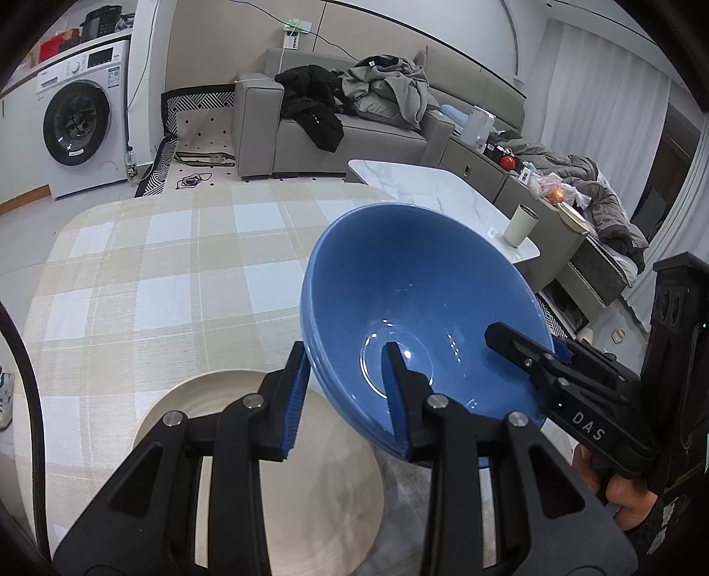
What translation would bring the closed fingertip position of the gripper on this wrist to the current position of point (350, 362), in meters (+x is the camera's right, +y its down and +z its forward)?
(0.003, 0.018, 0.044)

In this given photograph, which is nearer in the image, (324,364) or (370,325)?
(324,364)

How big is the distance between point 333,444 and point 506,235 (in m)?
1.211

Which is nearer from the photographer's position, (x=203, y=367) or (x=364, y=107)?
(x=203, y=367)

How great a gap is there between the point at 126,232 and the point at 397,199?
0.937m

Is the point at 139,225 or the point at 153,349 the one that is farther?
the point at 139,225

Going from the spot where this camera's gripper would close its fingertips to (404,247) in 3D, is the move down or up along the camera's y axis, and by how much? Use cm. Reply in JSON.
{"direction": "up", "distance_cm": 6.4}

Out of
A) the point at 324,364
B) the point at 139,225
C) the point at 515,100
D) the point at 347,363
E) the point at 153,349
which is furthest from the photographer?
the point at 515,100

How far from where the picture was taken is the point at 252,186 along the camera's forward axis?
0.612 m

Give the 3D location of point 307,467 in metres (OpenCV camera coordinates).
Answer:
(-0.040, 0.193, 0.235)

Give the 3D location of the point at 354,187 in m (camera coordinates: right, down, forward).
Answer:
(0.024, -0.272, 0.734)

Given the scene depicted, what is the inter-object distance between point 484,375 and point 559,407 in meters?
0.077

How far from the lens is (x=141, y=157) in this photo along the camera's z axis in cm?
146.6

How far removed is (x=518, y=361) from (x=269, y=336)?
0.981ft

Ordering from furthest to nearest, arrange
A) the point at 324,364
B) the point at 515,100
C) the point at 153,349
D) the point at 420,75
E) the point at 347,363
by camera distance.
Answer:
the point at 515,100, the point at 420,75, the point at 153,349, the point at 347,363, the point at 324,364

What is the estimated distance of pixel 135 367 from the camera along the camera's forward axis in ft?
0.837

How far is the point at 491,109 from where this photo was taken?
2.845 metres

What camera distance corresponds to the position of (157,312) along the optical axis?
319 millimetres

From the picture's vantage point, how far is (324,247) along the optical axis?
0.522 ft

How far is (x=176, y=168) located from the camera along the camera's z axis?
5.640 ft

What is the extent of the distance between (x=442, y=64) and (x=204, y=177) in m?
2.794

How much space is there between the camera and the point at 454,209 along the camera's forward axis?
1117 mm

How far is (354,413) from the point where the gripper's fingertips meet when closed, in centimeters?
3.2

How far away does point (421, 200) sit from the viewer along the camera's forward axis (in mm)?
1091

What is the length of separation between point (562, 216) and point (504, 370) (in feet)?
5.448

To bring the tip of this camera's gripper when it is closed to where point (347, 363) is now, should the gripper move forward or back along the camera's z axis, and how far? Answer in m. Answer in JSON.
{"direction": "forward", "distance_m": 0.042}

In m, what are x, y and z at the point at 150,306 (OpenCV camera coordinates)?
(-0.285, 0.035, 0.321)
